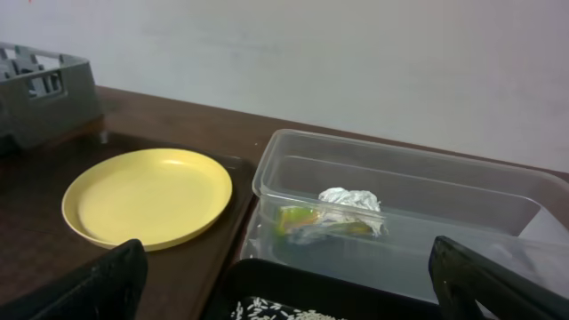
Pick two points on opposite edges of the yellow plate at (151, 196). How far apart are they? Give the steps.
Real size ≈ 18.2 cm
Edges: (63, 199), (228, 199)
Apparent size = 228 - 63 = 165 px
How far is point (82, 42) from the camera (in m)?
0.64
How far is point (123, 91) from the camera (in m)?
0.67
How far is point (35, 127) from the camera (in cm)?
43.1
